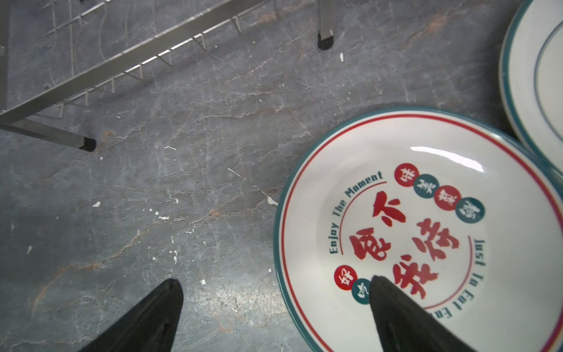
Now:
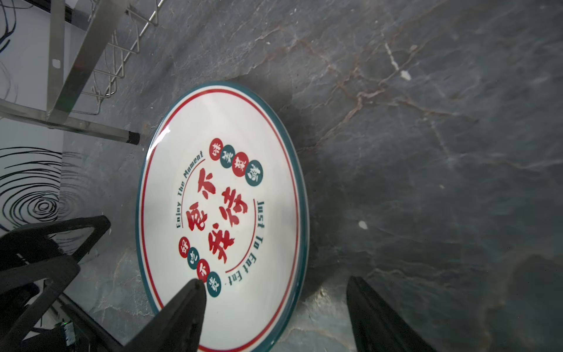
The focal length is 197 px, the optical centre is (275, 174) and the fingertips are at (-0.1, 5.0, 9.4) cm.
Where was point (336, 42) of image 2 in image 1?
[311, 118]
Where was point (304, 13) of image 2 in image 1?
[290, 89]
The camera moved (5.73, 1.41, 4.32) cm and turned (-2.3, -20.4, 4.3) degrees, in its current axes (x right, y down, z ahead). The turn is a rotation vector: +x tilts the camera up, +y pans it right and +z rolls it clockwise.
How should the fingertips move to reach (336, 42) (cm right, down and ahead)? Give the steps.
Match in image 1: (311, 118)
Lens distortion: small
Corrected for the turn = (311, 118) rotated by (2.3, 20.4, -4.3) degrees = (388, 95)
Shift in y = 95 − 42 = 53 px
Pixels from centre = 95 − 174 = -79 px
Depth = (focal length × move down − pixels from centre × move ahead) / shift = (197 × 1.41 − (-79) × 4.32) / 53 = (277.77 − (-341.28)) / 53 = 619.05 / 53 = 11.7 cm
Right of the camera ≈ 3.7 cm
Down from the camera ≈ -7.4 cm
From the fingertips = (right, down, depth) − fingertips = (3.7, -7.4, 11.7) − (-0.1, 5.0, 9.4) = (3.8, -12.4, 2.3) cm
Would the fingertips close on that exact spot? no
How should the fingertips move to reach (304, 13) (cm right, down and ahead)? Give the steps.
Match in image 1: (290, 89)
Lens distortion: small
Corrected for the turn = (290, 89) rotated by (2.3, 20.4, -4.3) degrees = (359, 67)
Shift in x = 359 − 304 = 55 px
Pixels from centre = 359 − 275 = 84 px
Depth = (focal length × move right − pixels from centre × move ahead) / shift = (197 × 5.73 − 84 × 4.32) / 55 = (1128.81 − 362.88) / 55 = 765.93 / 55 = 13.9 cm
Right of the camera ≈ 2.1 cm
Down from the camera ≈ -10.7 cm
From the fingertips = (right, down, depth) − fingertips = (2.1, -10.7, 13.9) − (-0.1, 5.0, 9.4) = (2.2, -15.7, 4.5) cm
Would the fingertips close on that exact spot? no
